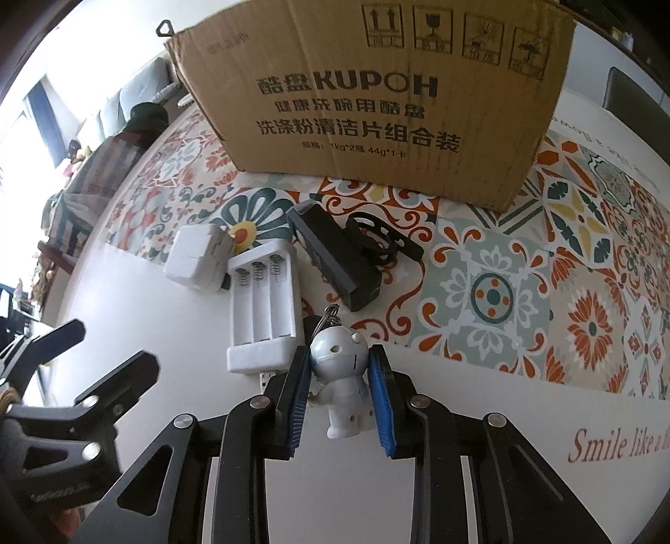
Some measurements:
The straight-line distance between the surface at (305, 383) and the surface at (424, 302) is 8.6 cm.
The straight-line distance between the surface at (311, 170) and the surface at (392, 199) is 6.8 cm.
The straight-line distance between the surface at (323, 178) and the surface at (346, 155) is 4.0 cm.
The surface at (323, 178) has a depth from the camera of 19.8 cm.
The distance between the camera and the surface at (305, 383) comes out to 9.7 cm.
Of the surface at (311, 170) and the surface at (424, 302), the lower depth value goes to the surface at (424, 302).
The surface at (212, 239) appears at a camera distance of 15.5 cm.
From the viewpoint of this photo, the surface at (346, 155) is 16.2 cm away.
